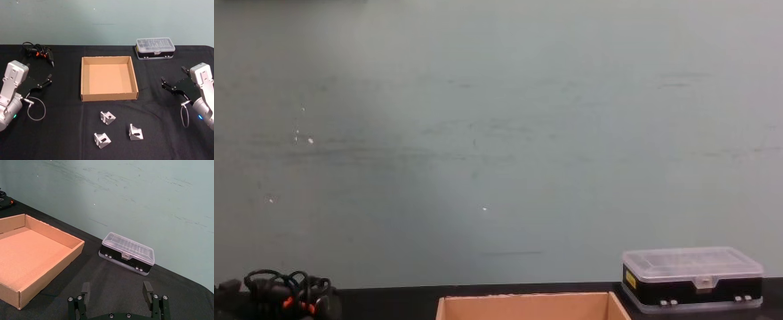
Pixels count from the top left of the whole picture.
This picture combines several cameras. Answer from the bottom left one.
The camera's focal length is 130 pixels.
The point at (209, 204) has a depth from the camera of 0.55 meters.
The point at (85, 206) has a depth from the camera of 0.75 meters.
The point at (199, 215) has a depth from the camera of 0.58 meters.
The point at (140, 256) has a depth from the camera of 0.36 meters.
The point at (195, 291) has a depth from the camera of 0.39 meters.
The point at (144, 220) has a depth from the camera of 0.67 meters.
